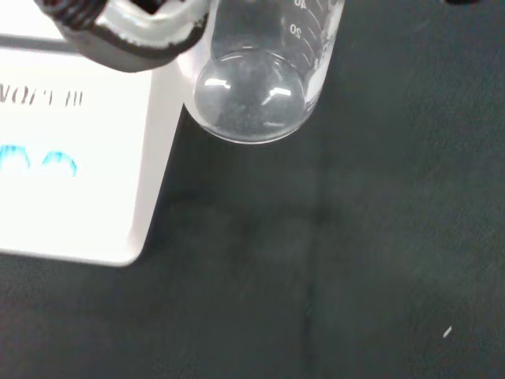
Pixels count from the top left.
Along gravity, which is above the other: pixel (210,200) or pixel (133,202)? Pixel (133,202).
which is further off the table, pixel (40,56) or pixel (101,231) Pixel (40,56).
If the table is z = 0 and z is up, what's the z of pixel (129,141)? 3.8 centimetres.
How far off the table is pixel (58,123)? 4.0 centimetres.
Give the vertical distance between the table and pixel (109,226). 2.4 centimetres.
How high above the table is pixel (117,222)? 2.5 centimetres.
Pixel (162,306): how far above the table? 0.0 centimetres.
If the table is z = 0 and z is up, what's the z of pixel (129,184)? 3.1 centimetres.
